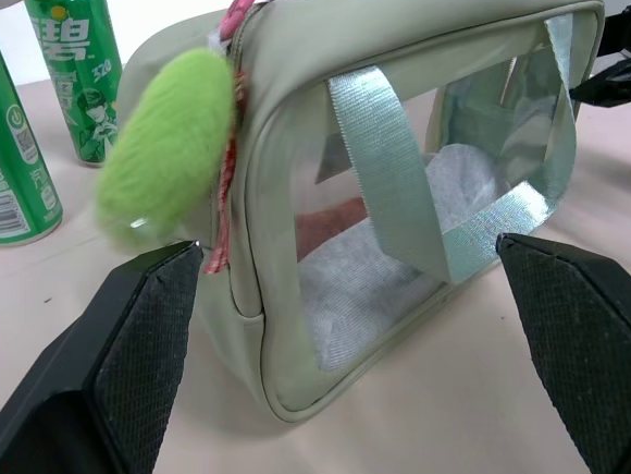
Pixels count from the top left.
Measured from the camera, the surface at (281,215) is 13.6 cm away.
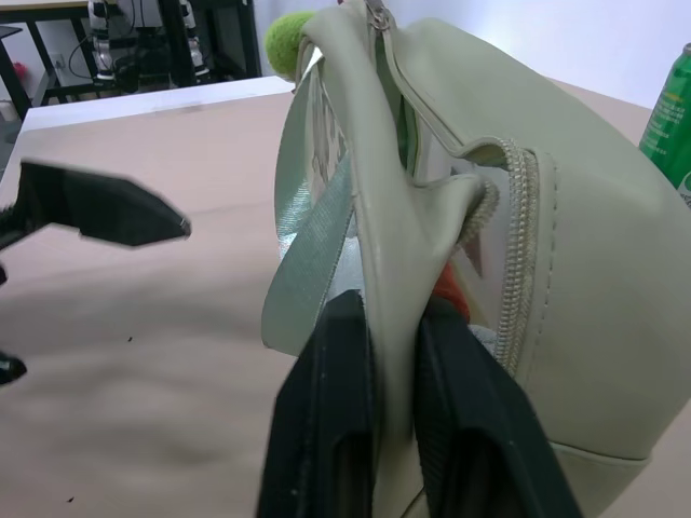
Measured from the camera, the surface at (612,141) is 9.6 cm away.
